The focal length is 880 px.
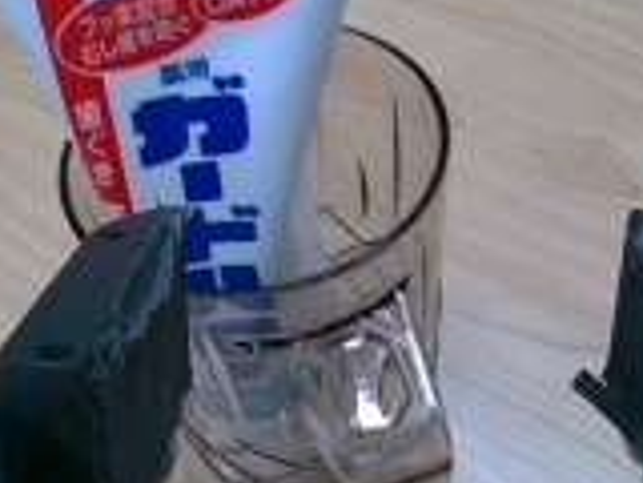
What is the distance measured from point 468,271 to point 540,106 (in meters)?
0.082

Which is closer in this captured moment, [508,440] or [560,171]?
[508,440]

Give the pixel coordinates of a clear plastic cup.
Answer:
(367, 263)

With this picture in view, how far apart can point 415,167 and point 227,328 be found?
60mm

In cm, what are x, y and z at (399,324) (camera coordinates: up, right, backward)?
(-1.5, 1.5, -16.2)

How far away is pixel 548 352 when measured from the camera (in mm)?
251

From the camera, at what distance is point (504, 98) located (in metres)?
0.322

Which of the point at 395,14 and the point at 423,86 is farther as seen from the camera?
the point at 395,14

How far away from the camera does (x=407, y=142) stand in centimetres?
19.3

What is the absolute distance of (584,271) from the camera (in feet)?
0.883

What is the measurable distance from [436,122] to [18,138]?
211 millimetres

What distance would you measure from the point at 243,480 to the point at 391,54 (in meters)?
0.114

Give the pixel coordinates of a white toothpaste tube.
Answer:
[186, 66]

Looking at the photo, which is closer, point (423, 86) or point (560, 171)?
point (423, 86)

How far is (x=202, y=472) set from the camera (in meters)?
0.238

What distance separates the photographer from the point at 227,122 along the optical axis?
141mm

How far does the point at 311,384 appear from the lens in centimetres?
16.1

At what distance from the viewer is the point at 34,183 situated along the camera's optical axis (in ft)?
1.039

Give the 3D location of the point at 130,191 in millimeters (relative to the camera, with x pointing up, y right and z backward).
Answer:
(9, -32, -149)
